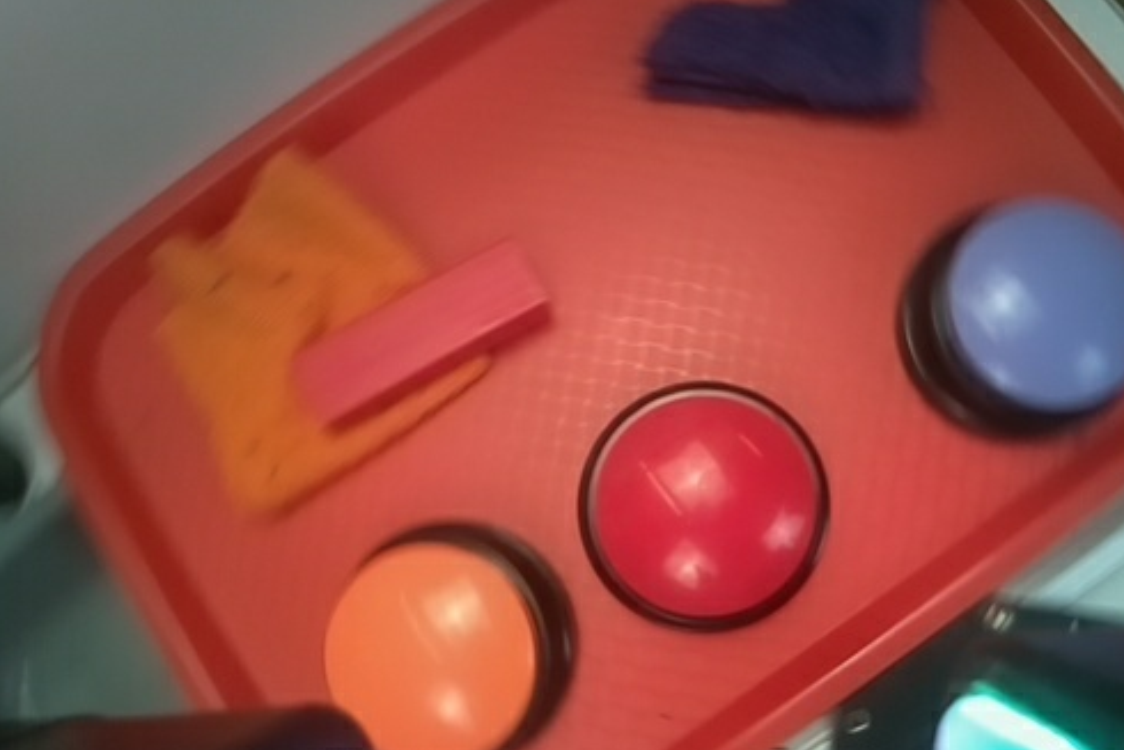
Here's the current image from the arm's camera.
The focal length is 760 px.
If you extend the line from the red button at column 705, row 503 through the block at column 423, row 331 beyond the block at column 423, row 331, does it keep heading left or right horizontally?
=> left
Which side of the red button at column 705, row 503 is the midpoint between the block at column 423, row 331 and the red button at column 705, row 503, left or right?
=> left
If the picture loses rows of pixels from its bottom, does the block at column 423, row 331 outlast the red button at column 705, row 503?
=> yes
